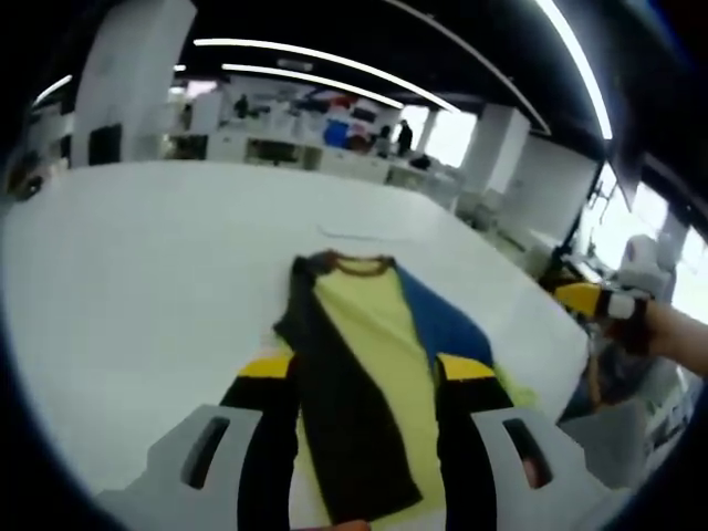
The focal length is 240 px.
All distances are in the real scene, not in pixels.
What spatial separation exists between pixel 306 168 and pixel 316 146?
1.904ft

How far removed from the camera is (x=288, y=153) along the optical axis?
9.537 ft

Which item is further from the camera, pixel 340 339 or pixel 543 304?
pixel 543 304

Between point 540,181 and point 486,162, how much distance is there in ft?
4.97

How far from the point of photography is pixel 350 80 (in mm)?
5580

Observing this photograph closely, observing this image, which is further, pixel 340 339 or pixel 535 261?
pixel 535 261

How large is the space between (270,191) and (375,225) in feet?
1.11

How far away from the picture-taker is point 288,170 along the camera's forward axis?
926 mm

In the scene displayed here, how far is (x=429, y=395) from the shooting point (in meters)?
0.25

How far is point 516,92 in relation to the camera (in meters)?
2.41

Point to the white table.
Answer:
(144, 266)

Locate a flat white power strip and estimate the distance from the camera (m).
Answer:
[354, 236], 0.572 m

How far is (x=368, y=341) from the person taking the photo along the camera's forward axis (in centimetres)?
30.3

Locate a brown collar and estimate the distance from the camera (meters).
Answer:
[345, 263], 0.447 meters

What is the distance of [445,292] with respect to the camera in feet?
1.56

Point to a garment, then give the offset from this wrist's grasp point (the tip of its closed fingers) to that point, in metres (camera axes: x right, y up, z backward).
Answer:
[371, 366], offset (0.012, -0.083, -0.144)

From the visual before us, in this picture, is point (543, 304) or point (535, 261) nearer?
point (543, 304)

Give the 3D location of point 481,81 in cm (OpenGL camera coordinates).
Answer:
(214.4, 321.6, -295.8)

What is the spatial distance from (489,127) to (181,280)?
4886 mm

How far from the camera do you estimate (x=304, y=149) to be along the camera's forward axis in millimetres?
2945

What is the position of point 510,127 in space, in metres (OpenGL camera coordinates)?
(2.673, 2.378, -3.179)
